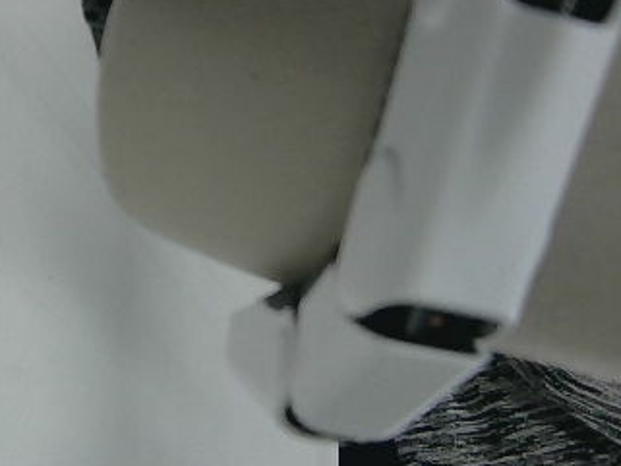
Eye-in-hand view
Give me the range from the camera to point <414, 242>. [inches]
3.4 inches.
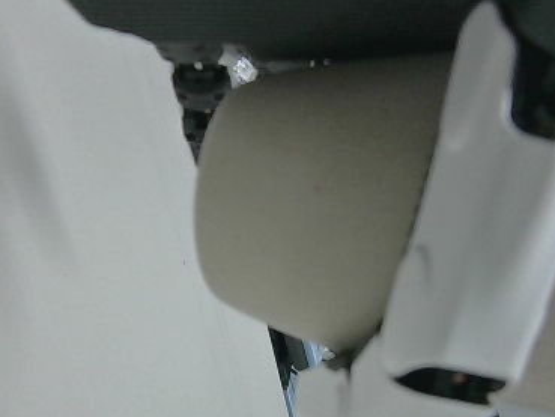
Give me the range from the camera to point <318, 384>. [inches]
4.7 inches.
